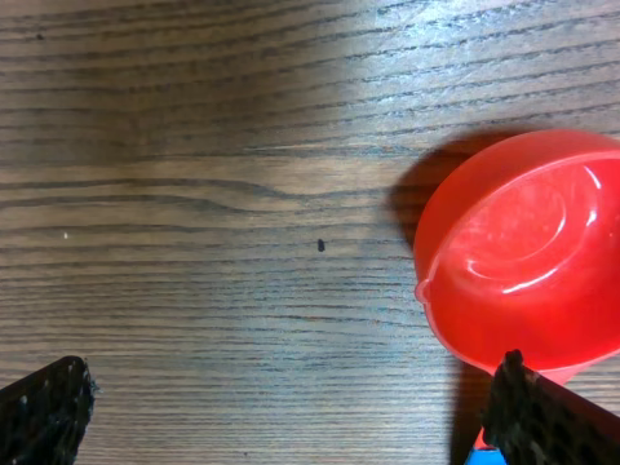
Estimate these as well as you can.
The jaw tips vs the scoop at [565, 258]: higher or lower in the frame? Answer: Lower.
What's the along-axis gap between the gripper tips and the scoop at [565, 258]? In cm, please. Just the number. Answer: 3.7
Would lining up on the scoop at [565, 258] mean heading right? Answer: Yep.
